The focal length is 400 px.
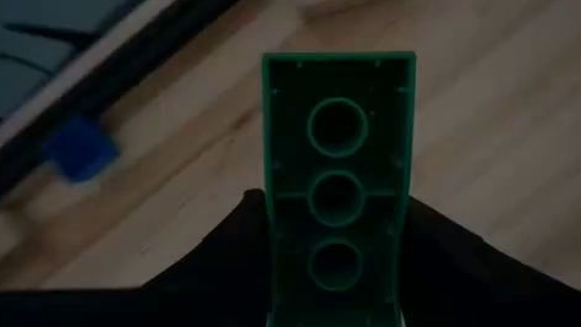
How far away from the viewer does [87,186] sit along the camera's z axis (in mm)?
275

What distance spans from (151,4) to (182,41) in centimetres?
2.9

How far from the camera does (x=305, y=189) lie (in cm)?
9.4

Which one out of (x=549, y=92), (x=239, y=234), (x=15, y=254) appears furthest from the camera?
(x=15, y=254)

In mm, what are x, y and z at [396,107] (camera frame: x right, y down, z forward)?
(25, -13, 91)

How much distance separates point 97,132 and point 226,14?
11.4 centimetres

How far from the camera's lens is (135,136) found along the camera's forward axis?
27.0cm

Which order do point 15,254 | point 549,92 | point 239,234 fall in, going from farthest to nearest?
point 15,254 > point 549,92 > point 239,234

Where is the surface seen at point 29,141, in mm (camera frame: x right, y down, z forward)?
(-170, -15, 260)

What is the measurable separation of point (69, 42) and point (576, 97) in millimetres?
337

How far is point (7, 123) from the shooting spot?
265 mm

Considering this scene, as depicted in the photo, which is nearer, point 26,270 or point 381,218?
point 381,218

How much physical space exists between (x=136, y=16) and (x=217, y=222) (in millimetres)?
143

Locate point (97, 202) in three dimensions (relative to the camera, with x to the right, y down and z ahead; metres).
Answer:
(-0.133, 0.027, 0.275)

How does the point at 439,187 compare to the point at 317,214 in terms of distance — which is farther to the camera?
the point at 439,187

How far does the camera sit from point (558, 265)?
24.9 cm

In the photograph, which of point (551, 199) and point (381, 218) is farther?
point (551, 199)

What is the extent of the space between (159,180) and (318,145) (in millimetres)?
206

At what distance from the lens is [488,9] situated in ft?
0.799

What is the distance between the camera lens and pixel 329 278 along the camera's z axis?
3.75 inches

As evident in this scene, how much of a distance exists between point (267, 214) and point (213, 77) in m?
0.191

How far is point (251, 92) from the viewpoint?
261 mm

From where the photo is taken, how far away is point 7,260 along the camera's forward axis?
0.284m
